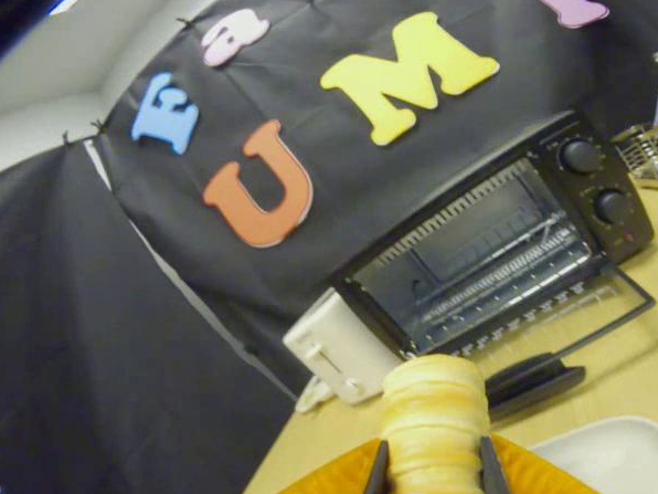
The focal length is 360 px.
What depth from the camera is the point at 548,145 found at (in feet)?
0.912

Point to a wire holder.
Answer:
[653,155]

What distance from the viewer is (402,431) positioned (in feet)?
0.389

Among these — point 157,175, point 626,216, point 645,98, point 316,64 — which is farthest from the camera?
point 157,175

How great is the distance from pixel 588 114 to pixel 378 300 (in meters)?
0.710

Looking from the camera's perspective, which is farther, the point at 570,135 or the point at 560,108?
the point at 560,108

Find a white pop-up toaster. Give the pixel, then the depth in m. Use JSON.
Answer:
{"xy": [339, 346], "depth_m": 0.456}

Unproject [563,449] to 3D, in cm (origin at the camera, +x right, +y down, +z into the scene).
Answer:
(14.9, 15.6, 16.2)

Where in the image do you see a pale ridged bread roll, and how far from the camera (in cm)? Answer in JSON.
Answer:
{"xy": [433, 429], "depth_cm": 11.4}

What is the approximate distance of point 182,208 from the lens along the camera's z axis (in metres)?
1.057

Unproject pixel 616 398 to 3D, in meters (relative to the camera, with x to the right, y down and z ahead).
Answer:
(0.205, 0.125, 0.173)

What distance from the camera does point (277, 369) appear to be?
3.368ft

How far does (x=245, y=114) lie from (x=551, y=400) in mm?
1029

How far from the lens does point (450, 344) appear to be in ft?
1.242

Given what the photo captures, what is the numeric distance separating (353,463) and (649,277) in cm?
37.2

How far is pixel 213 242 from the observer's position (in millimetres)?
1021

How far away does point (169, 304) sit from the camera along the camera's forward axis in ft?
3.190

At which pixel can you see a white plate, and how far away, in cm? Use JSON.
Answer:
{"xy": [628, 462], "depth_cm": 11.3}

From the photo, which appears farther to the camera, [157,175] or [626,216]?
[157,175]

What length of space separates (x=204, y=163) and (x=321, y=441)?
0.906 meters

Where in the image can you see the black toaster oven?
(496,230)

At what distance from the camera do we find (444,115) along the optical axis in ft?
2.470
